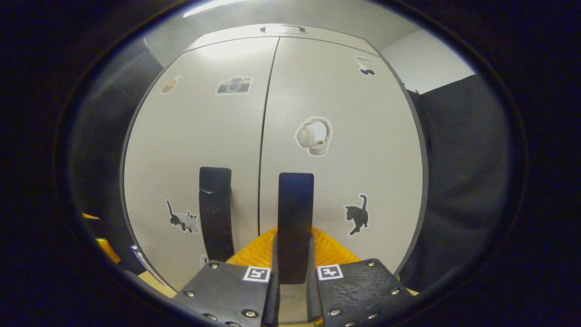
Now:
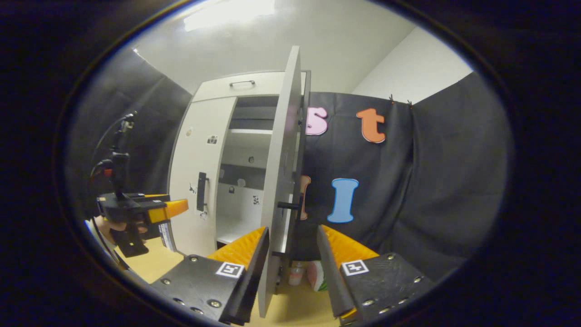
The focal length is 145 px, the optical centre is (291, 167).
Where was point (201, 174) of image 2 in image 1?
[199, 166]
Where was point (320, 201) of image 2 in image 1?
hidden
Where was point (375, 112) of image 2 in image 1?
hidden
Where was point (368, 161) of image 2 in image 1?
hidden
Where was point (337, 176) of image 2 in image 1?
hidden
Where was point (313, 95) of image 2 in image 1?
hidden
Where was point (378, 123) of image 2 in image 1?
hidden
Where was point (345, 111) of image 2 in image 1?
hidden
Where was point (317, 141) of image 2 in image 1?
hidden
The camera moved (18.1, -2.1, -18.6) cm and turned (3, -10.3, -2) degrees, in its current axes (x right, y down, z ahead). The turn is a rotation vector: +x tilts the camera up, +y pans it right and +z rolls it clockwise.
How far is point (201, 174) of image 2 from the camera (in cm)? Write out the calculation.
Match in image 1: (199, 166)
Lens distortion: too large to triangulate
Depth by eye: about 39.9 cm
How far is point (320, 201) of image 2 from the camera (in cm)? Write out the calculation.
Match in image 1: hidden, so can't triangulate
Depth by eye: about 77.2 cm
